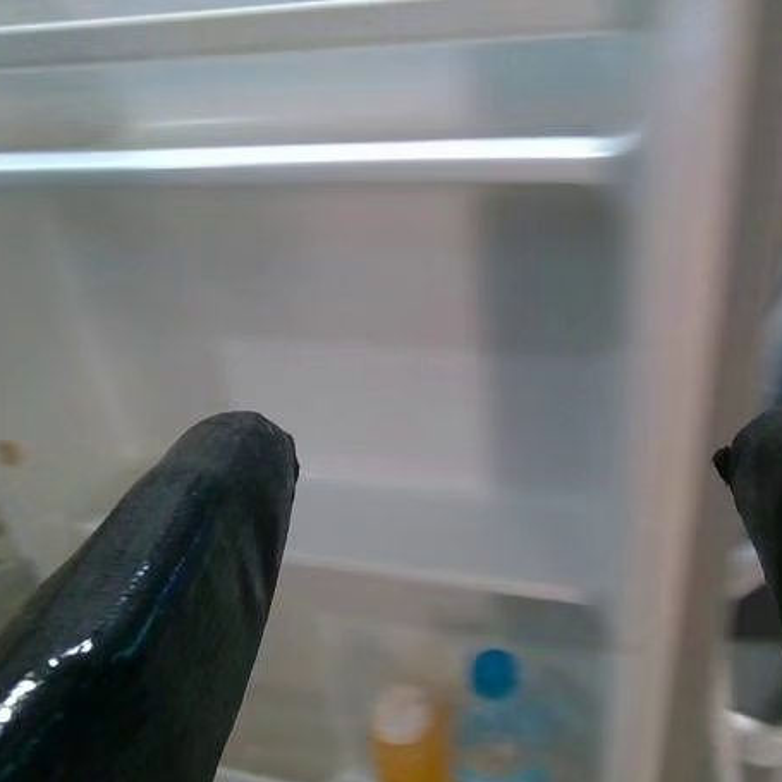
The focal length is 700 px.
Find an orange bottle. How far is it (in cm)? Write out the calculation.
Location: (408, 748)
Edges: (371, 755), (448, 748)
Apparent span = sqrt((448 - 371)^2 + (755 - 748)^2) = 77 px
True span: about 5.2 cm
Depth = focal length * true span / apparent span = 700 * 5.2 / 77 = 47.3 cm
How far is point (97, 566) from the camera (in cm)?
6.3
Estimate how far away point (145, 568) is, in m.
0.062
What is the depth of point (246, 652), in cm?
8.1
